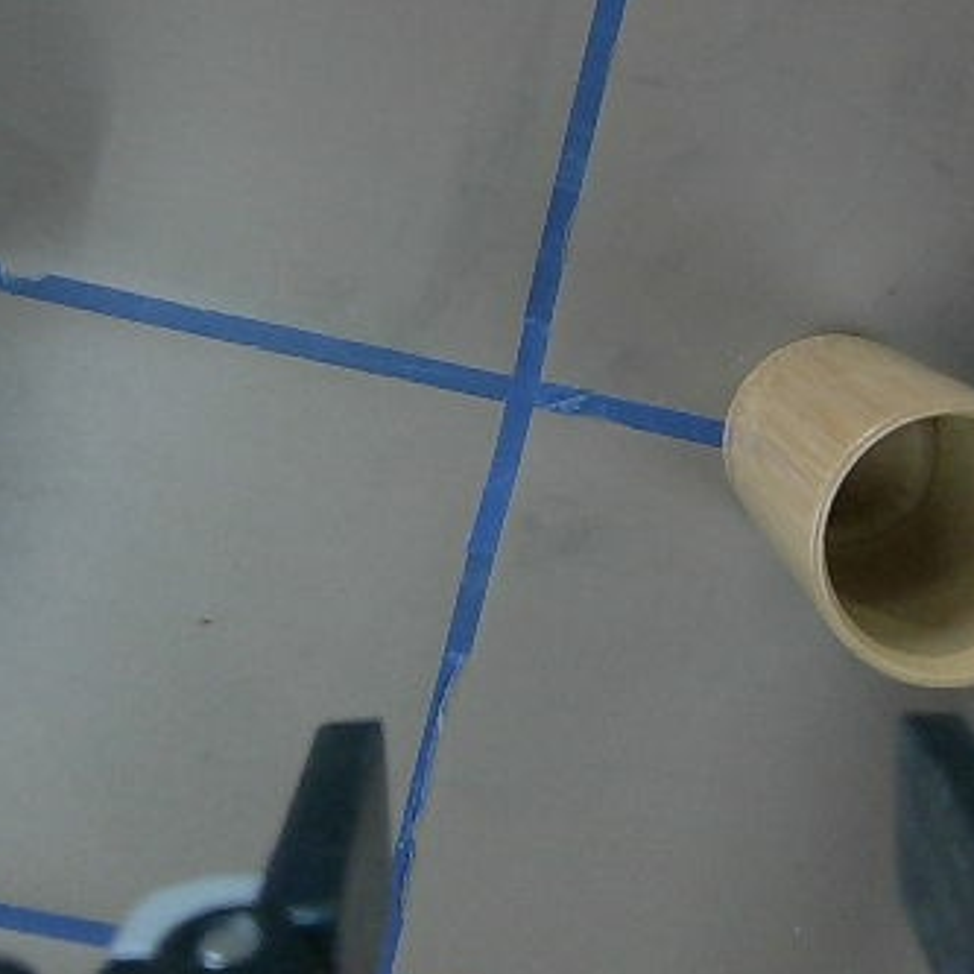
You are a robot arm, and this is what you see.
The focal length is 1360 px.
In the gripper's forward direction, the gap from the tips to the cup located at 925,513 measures 31 cm.
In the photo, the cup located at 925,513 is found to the right of the gripper.
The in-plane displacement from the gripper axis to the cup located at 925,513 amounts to 12 cm to the right and 5 cm down.
